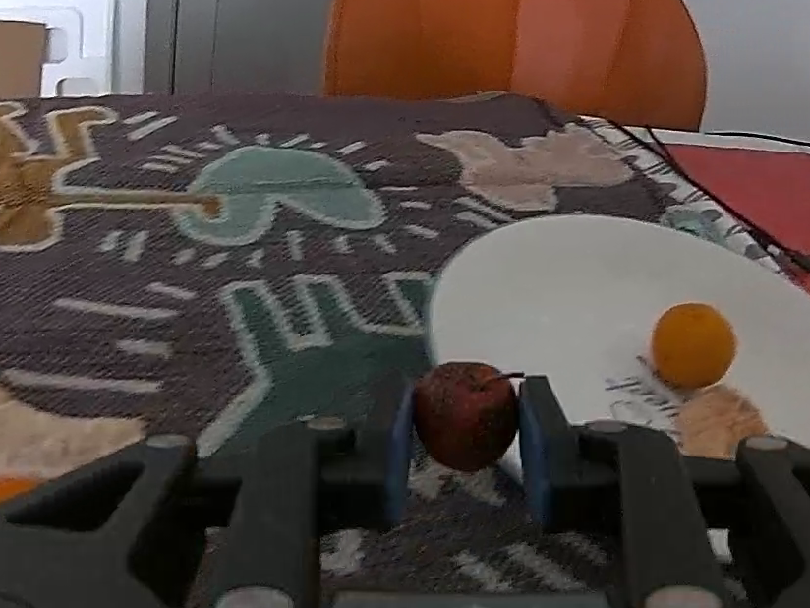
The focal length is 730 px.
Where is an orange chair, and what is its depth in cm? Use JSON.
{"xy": [519, 3], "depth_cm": 84.4}
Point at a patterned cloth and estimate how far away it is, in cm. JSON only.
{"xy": [84, 253], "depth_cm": 31.4}
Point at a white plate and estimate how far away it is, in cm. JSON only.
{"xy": [555, 289], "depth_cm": 33.5}
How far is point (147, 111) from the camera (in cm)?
45.8
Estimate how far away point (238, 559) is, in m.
0.067
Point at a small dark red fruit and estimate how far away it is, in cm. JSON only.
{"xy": [465, 411], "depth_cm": 13.1}
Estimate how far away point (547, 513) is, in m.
0.098
